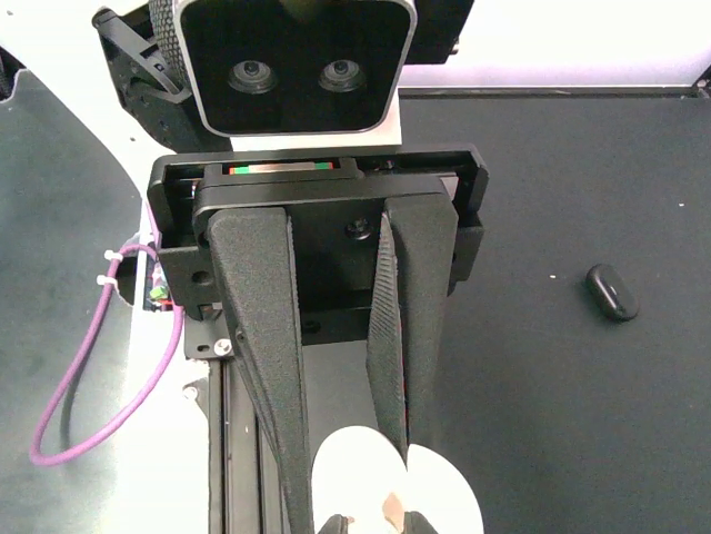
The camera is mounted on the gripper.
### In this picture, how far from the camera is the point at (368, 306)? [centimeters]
16.1

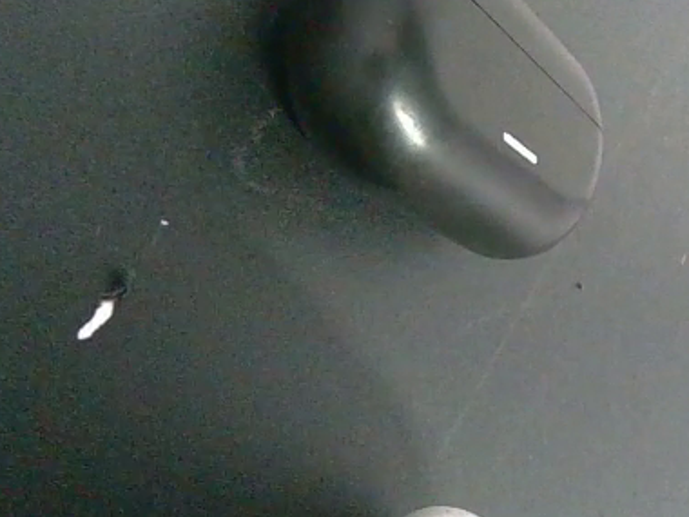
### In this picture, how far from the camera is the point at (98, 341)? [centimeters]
9.3

